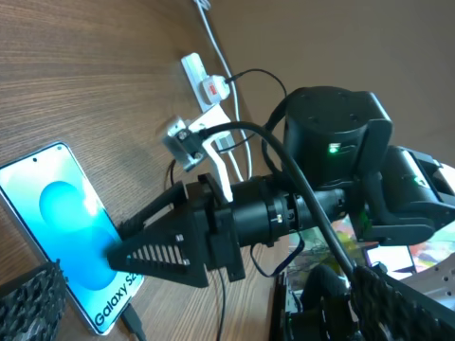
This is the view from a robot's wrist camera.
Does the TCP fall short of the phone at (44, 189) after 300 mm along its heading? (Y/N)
N
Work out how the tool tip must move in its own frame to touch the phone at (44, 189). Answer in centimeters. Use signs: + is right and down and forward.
[-13, 4, 13]
